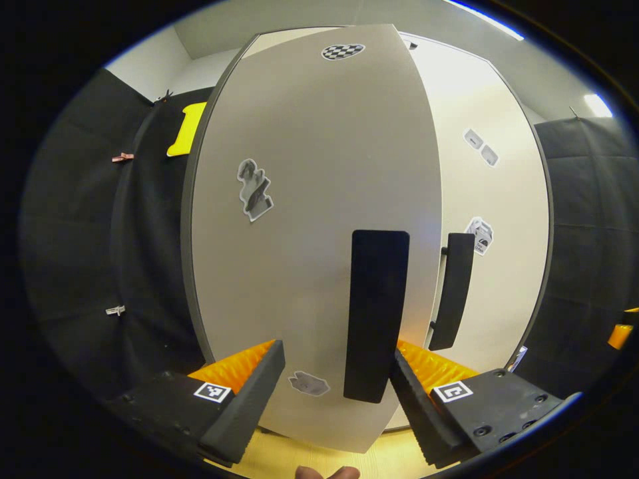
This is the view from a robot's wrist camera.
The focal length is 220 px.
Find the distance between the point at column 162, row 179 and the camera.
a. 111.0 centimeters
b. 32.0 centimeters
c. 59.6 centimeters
c

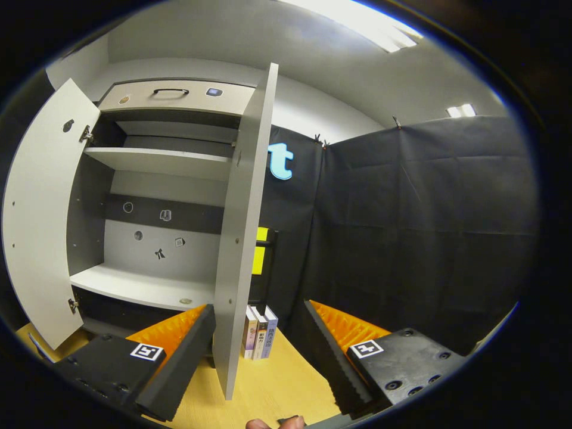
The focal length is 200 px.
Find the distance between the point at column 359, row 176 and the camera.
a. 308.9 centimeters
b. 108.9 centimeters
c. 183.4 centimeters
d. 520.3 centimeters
b

